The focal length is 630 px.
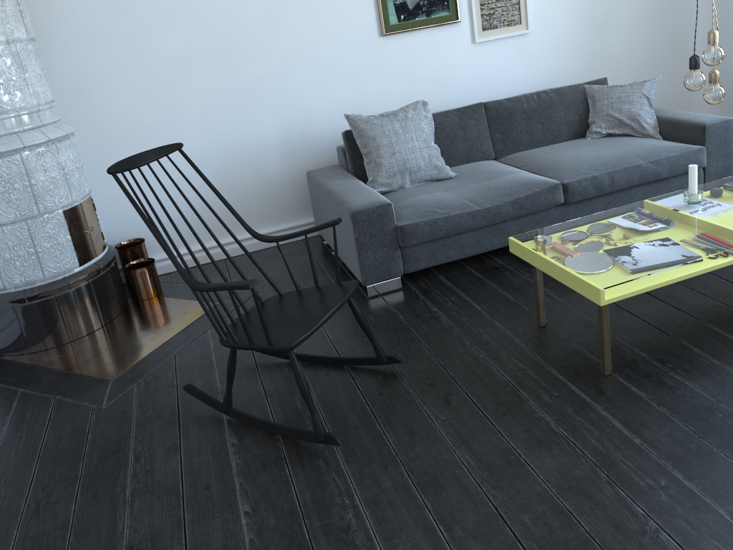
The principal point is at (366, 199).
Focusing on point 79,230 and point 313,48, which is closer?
point 79,230

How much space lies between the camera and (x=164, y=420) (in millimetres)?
2466

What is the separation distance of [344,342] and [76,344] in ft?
4.71

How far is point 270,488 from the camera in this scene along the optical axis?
202 cm

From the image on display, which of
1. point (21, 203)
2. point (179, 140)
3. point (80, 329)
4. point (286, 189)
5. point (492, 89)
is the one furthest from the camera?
point (492, 89)

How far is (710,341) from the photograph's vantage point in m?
2.42

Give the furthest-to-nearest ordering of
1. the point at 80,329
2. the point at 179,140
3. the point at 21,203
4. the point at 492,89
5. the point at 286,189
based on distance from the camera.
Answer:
the point at 492,89
the point at 286,189
the point at 179,140
the point at 80,329
the point at 21,203

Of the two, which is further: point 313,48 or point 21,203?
point 313,48

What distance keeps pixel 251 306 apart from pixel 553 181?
1.75 metres

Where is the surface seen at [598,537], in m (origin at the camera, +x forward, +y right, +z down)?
(1.66, 0.61, 0.89)

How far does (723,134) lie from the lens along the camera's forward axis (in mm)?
3660

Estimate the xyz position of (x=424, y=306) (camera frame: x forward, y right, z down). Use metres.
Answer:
(3.05, 0.28, 0.51)

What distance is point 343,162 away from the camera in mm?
3924

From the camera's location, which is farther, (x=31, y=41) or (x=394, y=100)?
(x=394, y=100)

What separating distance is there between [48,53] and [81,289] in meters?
1.35

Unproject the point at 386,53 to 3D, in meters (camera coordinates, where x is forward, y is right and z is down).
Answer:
(4.13, 0.13, -0.96)

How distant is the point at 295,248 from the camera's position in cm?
409

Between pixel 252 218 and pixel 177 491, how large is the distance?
221 cm

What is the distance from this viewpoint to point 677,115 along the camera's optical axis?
3.88m

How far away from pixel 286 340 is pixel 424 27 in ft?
8.70

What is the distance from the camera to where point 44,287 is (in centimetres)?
316

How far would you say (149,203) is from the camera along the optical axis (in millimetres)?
2398

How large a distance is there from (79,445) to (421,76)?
9.63 ft
